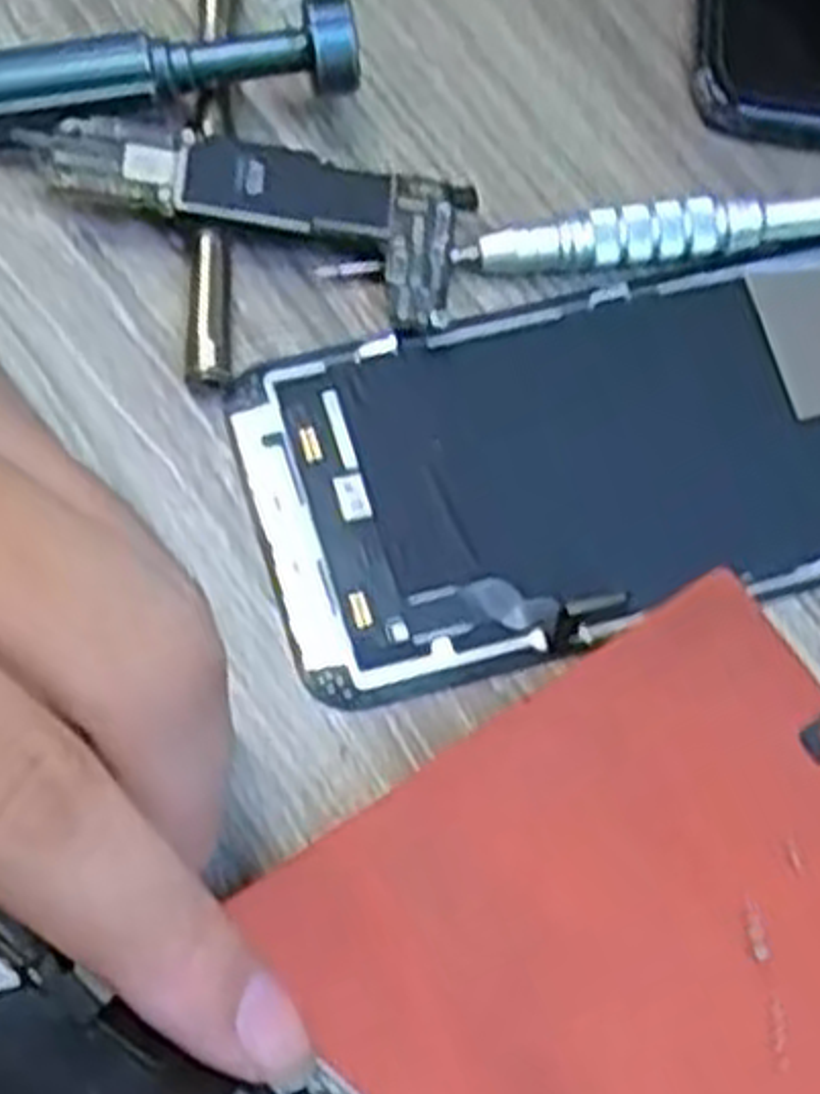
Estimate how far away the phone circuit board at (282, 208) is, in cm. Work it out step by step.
Edges: (39, 157), (455, 248)
Physical size ≈ 7.8 cm
Size in pixels = √((455 - 39)² + (248 - 157)²) = 426 px
Focal length ≈ 1440 px
Distance = focal length · physical size / size in pixels = 1440 · 7.8 / 426 = 26.4 cm
